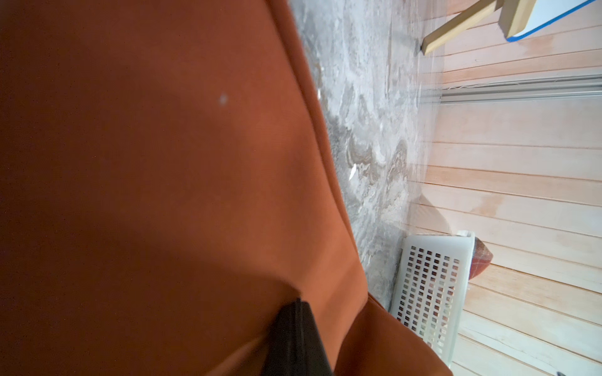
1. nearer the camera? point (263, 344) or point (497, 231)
Point (263, 344)
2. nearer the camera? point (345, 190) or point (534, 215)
Point (345, 190)
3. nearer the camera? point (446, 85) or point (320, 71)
Point (320, 71)
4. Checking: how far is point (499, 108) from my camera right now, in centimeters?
59.8 cm
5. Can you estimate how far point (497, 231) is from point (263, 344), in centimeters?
75.2 cm
